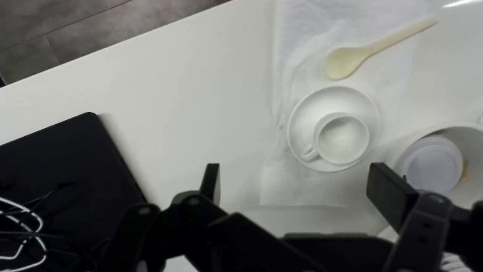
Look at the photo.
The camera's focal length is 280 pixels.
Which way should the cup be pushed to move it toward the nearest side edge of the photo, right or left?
Right
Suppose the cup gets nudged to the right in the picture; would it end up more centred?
No
